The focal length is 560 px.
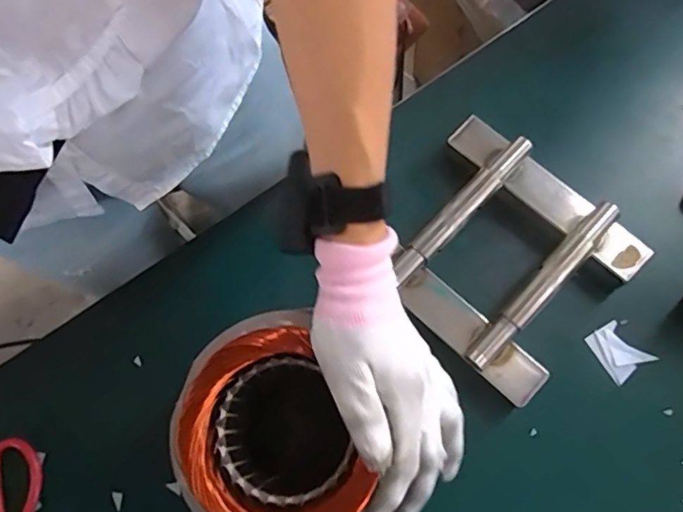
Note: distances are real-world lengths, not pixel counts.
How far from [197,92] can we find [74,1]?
0.495 feet

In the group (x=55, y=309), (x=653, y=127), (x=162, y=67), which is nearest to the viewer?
(x=162, y=67)

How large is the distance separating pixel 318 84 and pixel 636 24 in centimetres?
43.0

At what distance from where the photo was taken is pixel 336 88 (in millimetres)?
296

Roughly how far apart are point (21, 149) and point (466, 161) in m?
0.369

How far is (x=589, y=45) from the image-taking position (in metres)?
0.564

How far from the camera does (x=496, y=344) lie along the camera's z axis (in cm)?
44.3

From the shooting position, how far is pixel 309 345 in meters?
0.340

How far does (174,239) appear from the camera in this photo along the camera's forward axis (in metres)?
0.695

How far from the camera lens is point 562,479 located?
450mm

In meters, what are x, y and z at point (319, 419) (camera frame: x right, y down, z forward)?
(-0.019, 0.138, 0.468)

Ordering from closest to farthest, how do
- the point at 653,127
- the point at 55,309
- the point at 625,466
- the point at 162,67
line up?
the point at 162,67
the point at 625,466
the point at 653,127
the point at 55,309

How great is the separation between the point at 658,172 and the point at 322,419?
37.8cm

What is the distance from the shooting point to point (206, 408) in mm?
341

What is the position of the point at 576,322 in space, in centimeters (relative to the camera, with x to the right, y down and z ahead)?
(20.1, 5.7, 48.2)

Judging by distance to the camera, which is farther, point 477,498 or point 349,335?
point 477,498

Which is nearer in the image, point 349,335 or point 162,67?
point 349,335

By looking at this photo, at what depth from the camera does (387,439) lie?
31.6 cm

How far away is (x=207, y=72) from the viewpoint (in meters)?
0.407

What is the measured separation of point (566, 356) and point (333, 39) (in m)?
0.336

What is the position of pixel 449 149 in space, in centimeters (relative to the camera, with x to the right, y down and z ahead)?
(10.3, -10.1, 52.9)

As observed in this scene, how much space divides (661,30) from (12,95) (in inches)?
22.65

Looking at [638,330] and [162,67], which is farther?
[638,330]
